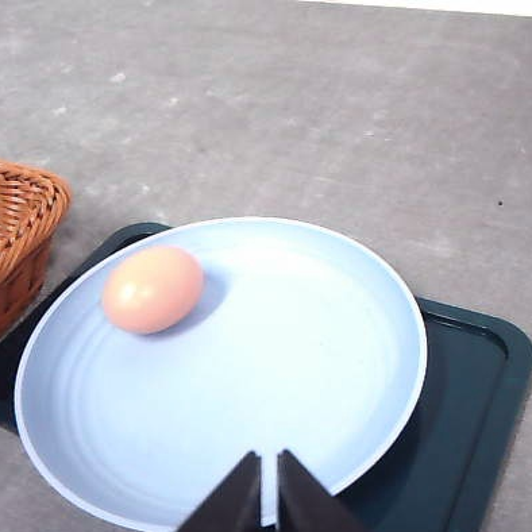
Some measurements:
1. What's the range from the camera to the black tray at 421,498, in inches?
around 10 inches
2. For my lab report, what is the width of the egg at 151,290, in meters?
around 0.05 meters
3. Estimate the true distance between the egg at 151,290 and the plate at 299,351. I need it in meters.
around 0.08 meters
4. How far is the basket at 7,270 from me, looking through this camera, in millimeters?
around 312 millimeters
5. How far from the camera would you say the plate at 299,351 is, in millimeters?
around 318 millimeters
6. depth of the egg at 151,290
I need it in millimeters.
around 310 millimeters
